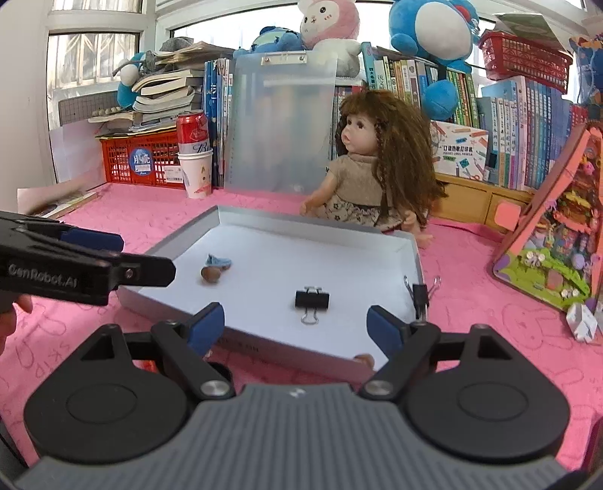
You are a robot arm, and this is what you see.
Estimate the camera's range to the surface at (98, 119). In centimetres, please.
57.9
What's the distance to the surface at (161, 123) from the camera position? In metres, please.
0.559
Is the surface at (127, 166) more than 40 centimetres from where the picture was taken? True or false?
True.
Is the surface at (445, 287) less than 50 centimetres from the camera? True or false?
True.
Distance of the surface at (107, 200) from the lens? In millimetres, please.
565
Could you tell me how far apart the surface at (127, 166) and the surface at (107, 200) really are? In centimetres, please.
16.1
